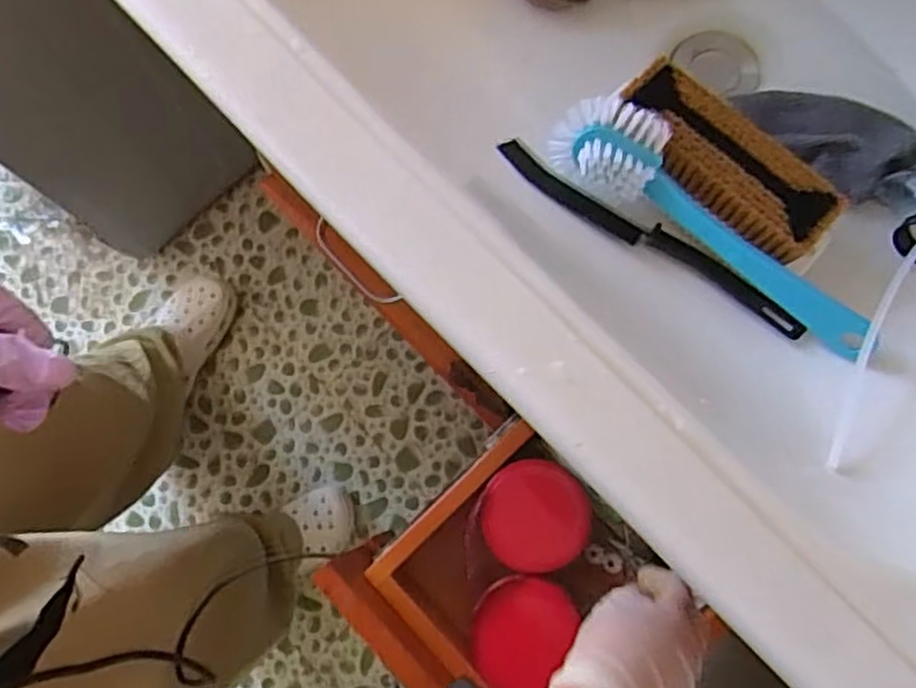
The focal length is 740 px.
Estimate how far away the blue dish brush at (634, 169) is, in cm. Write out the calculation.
Opposite edges: (564, 121), (869, 323)
Real size across the view ≈ 21.1 cm
Apparent size = √((869 - 564)² + (323 - 121)²) = 366 px
Distance from the camera = focal length × real size / apparent size = 740 × 21.1 / 366 = 42.7 cm
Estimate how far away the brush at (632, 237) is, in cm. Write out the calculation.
Opposite edges: (497, 149), (804, 330)
Real size across the view ≈ 21.5 cm
Apparent size = √((804 - 497)² + (330 - 149)²) = 356 px
Distance from the camera = focal length × real size / apparent size = 740 × 21.5 / 356 = 44.7 cm
